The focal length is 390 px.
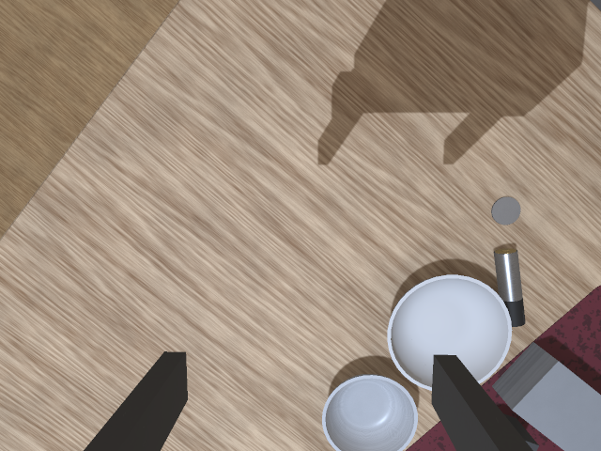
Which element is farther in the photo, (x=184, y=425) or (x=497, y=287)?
(x=184, y=425)

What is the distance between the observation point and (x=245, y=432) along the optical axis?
1.220ft

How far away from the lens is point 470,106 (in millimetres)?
326

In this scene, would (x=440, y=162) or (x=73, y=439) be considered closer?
(x=440, y=162)

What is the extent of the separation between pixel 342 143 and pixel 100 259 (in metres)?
0.237

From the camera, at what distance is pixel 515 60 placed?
12.60 inches

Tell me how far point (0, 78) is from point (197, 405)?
1056 millimetres

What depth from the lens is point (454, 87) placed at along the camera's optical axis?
1.062ft

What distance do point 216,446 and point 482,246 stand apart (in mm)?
309

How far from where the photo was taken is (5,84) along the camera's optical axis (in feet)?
3.256

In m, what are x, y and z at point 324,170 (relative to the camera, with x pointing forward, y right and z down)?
(0.335, 0.020, -0.047)

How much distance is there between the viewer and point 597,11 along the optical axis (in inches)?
12.35

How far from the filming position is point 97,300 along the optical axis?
35.5 centimetres

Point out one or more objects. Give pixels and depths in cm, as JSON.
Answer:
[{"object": "block", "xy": [552, 400], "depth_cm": 32.4}, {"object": "coin", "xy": [505, 210], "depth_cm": 33.6}, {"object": "battery", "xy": [510, 284], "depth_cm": 32.9}, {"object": "bowl", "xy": [449, 328], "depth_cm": 35.0}]

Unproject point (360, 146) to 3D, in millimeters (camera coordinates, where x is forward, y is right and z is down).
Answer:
(332, 50, -67)

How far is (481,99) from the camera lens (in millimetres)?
325

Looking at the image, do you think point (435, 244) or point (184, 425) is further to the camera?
point (184, 425)

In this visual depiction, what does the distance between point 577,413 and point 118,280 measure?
40.7cm
